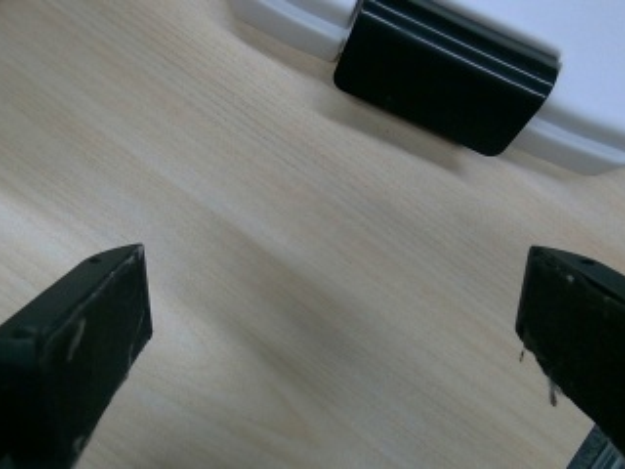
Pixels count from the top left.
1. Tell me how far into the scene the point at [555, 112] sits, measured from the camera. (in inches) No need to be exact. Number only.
6
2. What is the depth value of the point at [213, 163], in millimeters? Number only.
160
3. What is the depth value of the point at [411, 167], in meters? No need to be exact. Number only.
0.17
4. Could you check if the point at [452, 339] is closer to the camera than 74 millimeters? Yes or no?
No
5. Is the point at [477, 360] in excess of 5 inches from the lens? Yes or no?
Yes
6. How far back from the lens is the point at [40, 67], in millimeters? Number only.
155
